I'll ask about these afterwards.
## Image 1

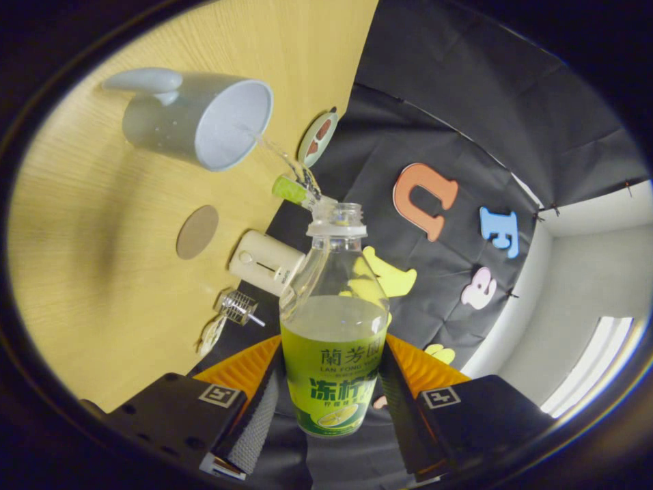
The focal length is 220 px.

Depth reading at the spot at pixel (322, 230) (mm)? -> 109
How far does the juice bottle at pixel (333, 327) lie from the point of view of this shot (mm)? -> 95
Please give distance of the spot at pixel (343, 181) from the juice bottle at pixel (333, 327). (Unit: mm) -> 739
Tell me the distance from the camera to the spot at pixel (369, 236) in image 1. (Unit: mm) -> 801
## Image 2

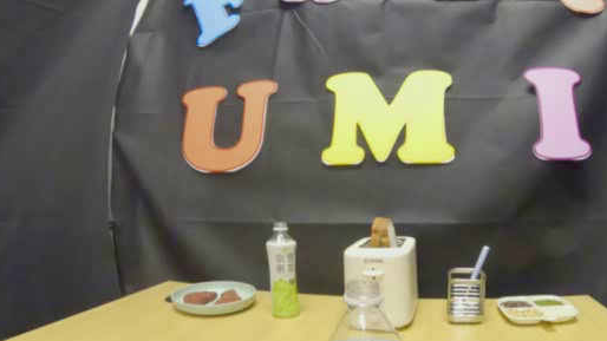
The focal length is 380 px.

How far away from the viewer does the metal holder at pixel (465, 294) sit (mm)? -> 634
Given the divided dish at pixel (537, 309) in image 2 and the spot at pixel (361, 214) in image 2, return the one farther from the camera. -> spot at pixel (361, 214) in image 2
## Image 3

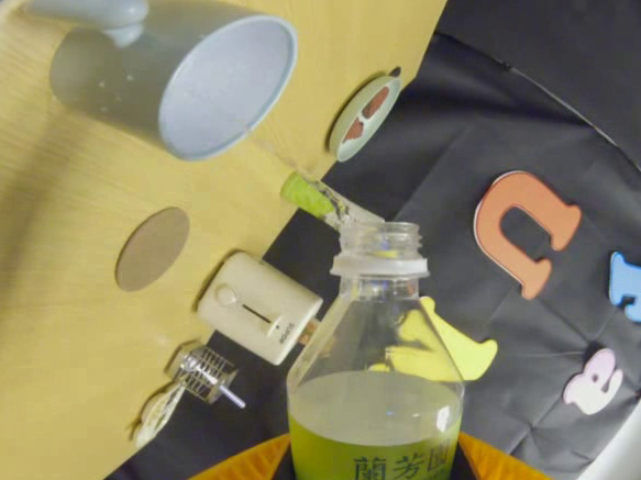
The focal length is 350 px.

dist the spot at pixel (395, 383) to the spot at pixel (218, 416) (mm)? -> 865
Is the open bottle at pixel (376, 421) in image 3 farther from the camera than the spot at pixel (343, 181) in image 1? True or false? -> false
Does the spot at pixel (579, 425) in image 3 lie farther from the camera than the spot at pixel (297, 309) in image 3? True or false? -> true
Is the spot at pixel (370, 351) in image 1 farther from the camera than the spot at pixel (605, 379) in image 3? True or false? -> false
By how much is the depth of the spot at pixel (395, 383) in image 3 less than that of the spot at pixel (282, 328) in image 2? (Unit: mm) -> 568
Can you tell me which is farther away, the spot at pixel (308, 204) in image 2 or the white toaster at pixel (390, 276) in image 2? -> spot at pixel (308, 204) in image 2
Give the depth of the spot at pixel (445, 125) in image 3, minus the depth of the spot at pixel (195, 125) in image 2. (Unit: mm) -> -362
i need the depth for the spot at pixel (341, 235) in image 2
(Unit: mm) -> 954
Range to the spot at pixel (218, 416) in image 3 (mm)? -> 767
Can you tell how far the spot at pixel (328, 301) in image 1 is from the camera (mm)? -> 100
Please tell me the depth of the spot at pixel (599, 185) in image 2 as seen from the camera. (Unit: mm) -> 758
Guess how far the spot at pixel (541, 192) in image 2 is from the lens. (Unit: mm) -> 812
